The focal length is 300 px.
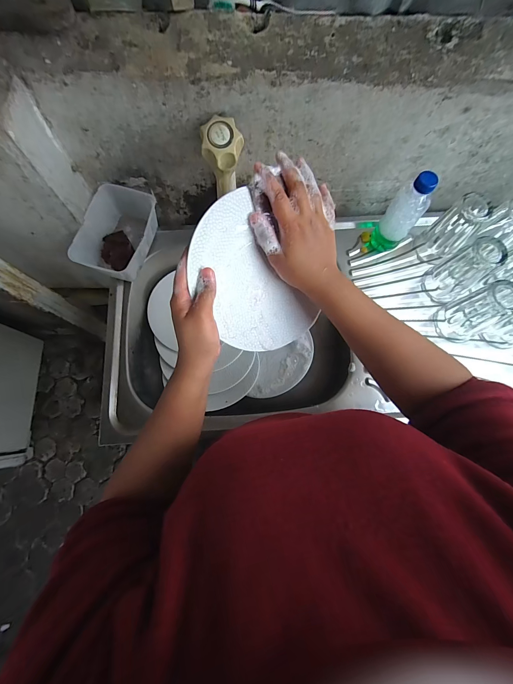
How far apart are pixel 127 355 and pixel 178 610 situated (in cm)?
46.4

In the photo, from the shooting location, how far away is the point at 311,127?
0.464 metres

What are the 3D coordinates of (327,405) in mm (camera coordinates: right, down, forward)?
(130, 116, 544)

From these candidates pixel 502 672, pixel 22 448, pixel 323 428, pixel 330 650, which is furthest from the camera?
pixel 22 448

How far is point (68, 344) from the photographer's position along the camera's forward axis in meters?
1.467

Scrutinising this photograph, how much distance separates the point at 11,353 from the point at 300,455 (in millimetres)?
1479

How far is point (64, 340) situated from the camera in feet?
4.865

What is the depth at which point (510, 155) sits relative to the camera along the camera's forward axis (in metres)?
0.516

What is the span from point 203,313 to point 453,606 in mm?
297

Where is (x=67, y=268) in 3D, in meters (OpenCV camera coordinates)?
(-0.430, -0.167, 0.677)

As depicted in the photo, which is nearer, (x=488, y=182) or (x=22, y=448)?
(x=488, y=182)

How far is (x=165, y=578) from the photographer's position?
0.610 feet

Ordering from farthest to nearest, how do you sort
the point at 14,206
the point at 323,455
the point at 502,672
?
1. the point at 14,206
2. the point at 323,455
3. the point at 502,672

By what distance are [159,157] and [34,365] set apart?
4.037 feet

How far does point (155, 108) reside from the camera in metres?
0.435

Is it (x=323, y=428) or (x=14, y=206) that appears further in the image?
(x=14, y=206)

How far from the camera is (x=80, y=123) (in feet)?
1.488

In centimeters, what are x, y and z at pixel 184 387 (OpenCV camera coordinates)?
(-8.4, 5.3, 34.8)

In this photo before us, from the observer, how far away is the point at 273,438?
27.2 centimetres

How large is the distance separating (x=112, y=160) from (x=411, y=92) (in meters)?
0.477

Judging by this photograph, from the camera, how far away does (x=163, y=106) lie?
1.414 ft

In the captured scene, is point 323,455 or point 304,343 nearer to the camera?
point 323,455

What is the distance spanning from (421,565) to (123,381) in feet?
1.683
